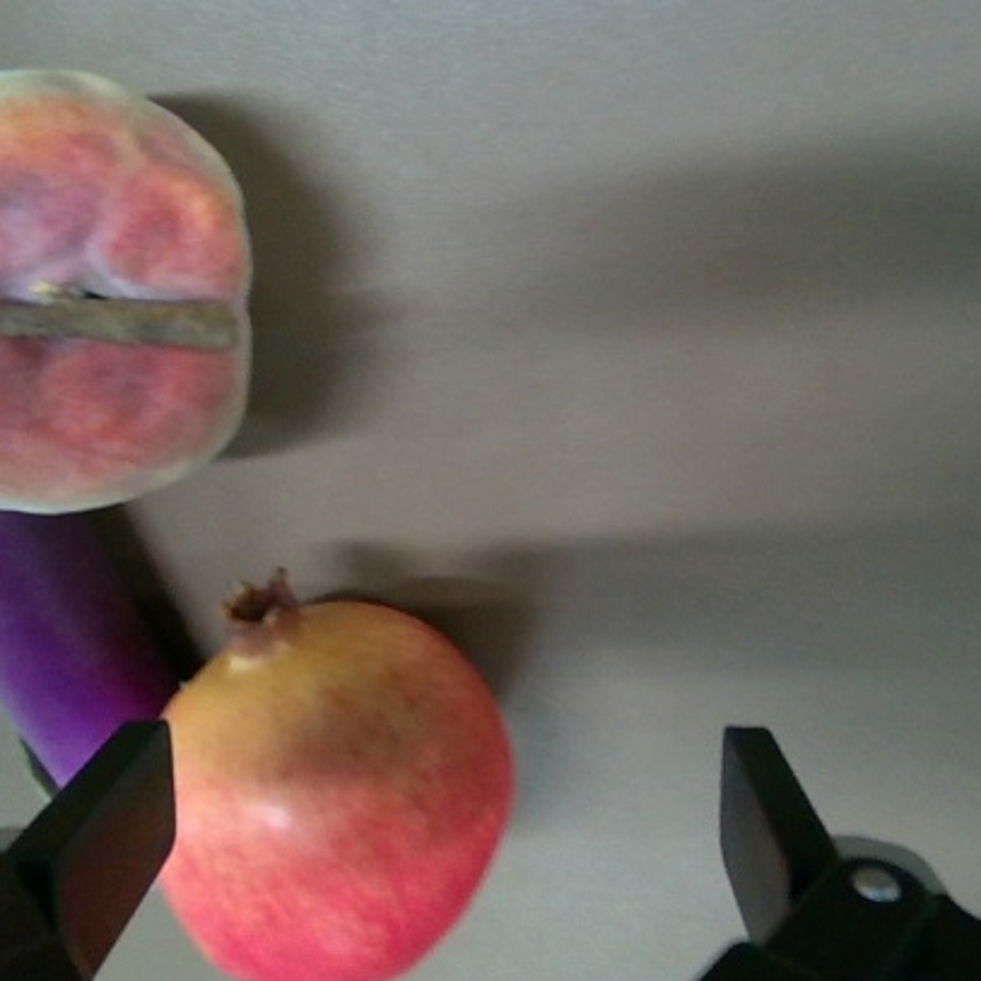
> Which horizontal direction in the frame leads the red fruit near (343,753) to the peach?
Left.
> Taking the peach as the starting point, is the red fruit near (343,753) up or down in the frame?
Down.
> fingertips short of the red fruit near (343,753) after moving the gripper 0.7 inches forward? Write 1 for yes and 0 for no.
0
